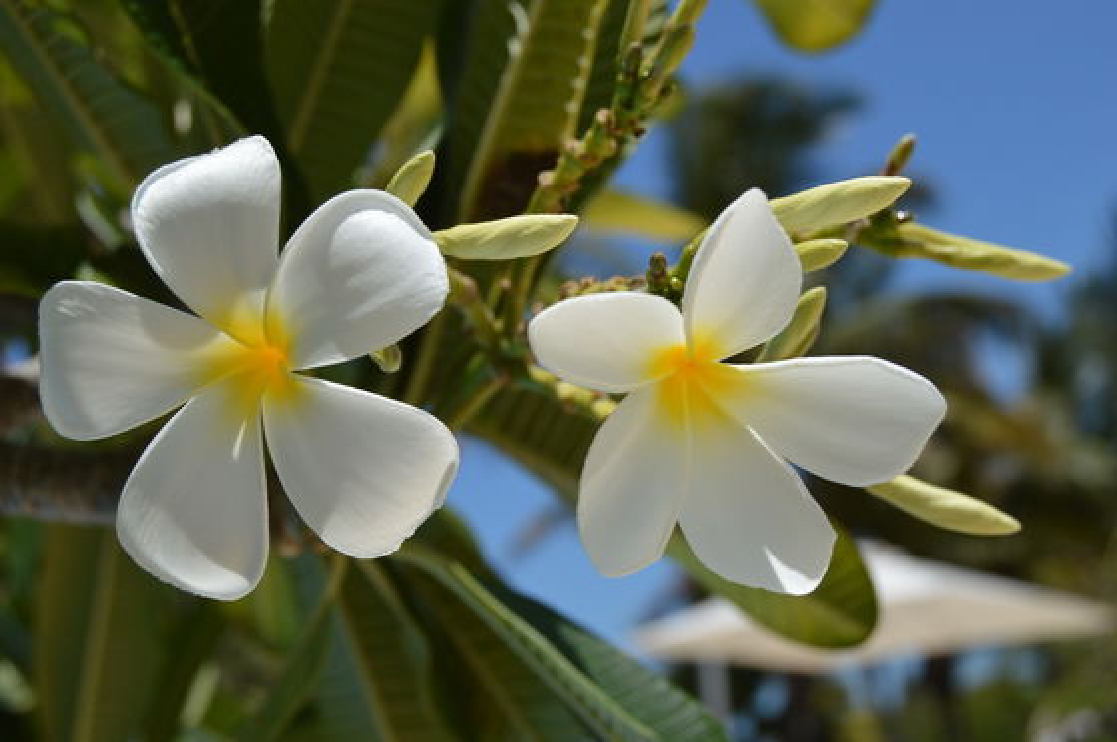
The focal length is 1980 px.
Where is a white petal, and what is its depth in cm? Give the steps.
Position in the image: (840, 415)
Endpoints: (721, 399), (934, 427)
Apparent size = √((934 − 721)² + (427 − 399)²) = 215 px
Physical size ≈ 3.7 cm
Distance from the camera = focal length × physical size ÷ apparent size = 1980 × 3.7 ÷ 215 = 34.1 cm
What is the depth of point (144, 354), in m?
0.342
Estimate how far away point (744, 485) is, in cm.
34.5
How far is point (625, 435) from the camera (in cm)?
34.0
